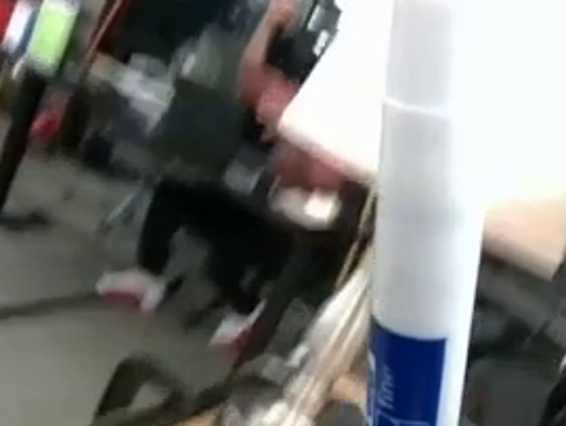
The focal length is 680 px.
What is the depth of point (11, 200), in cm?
354.2
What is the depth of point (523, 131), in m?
0.478
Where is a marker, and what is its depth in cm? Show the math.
Position in the image: (403, 328)
Opposite edges: (370, 339), (466, 344)
Size in the image = √((466 − 370)² + (344 − 339)²) = 96 px
Physical size ≈ 1.0 cm
Distance from the camera = focal length × physical size / size in the image = 680 × 1.0 / 96 = 7.1 cm
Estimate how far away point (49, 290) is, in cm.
284.7
